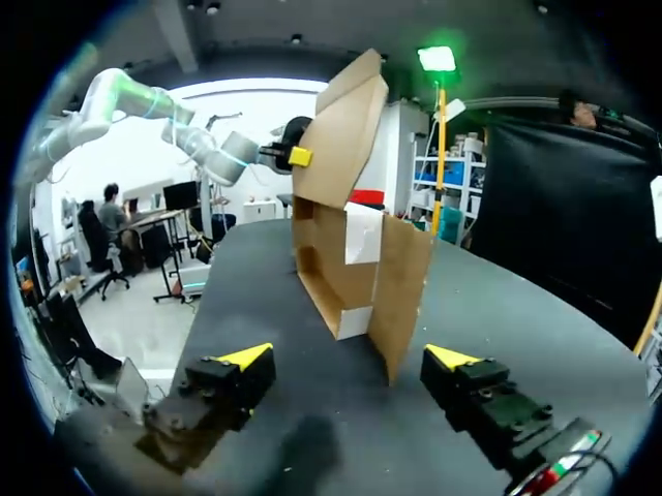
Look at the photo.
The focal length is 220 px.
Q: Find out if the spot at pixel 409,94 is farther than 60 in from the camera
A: Yes
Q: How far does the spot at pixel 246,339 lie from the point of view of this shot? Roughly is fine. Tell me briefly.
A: Looking through the camera, the spot at pixel 246,339 is about 9 in away.
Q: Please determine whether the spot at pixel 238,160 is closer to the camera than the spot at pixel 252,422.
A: No
